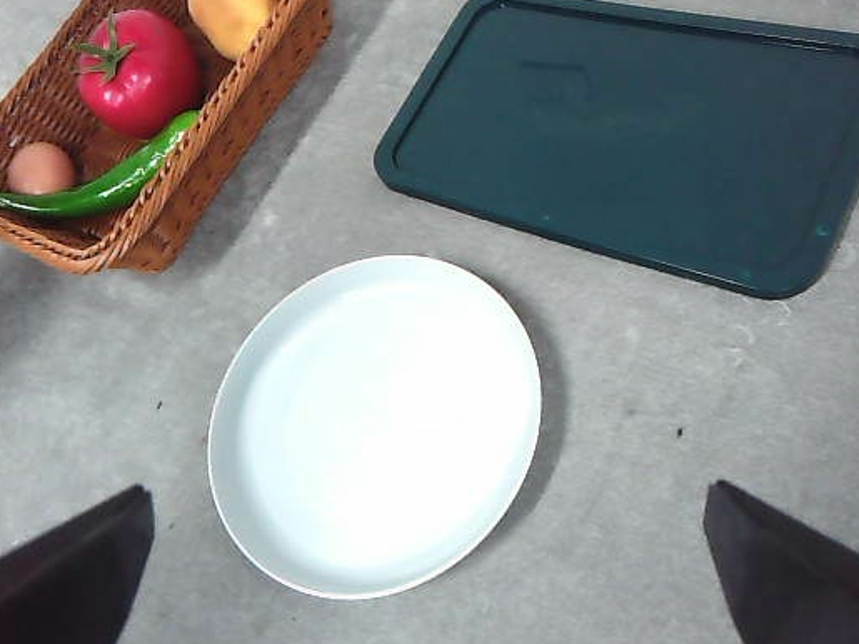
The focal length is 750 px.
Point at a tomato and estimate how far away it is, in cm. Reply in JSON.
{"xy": [139, 74], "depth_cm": 50.5}
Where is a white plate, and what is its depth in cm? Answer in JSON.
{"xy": [376, 416], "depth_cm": 40.7}
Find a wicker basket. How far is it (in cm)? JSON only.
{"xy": [142, 236], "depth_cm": 46.3}
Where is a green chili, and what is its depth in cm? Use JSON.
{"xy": [117, 187], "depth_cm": 48.7}
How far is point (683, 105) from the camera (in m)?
0.432
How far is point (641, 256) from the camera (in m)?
0.395
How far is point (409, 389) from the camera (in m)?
0.408
